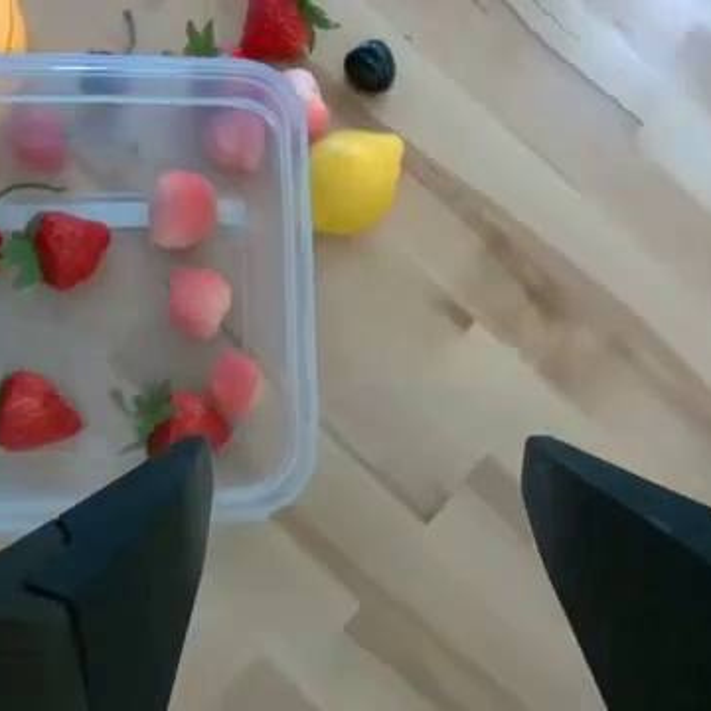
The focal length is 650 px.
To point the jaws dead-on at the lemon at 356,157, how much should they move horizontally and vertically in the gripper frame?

Right 2 mm and up 38 mm.

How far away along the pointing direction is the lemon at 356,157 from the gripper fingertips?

194 mm.

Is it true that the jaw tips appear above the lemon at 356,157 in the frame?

No.

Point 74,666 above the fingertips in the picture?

No.

